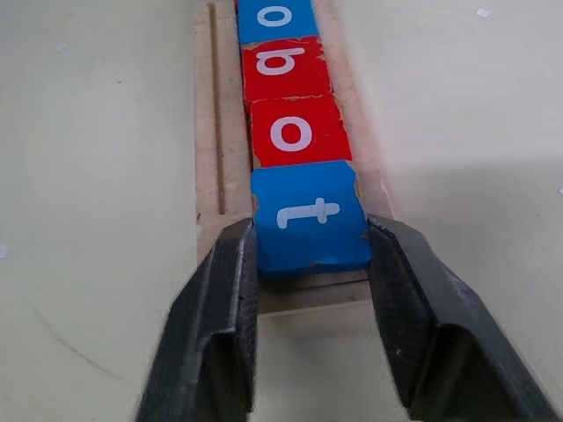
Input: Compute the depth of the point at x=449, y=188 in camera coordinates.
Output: 11.3 centimetres
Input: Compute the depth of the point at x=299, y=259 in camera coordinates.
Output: 8.9 centimetres
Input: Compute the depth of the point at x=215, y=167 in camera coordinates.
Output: 11.6 centimetres
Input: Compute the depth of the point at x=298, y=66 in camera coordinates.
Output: 12.4 centimetres
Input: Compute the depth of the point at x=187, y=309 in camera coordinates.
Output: 6.3 centimetres
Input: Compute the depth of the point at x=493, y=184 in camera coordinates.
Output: 11.3 centimetres
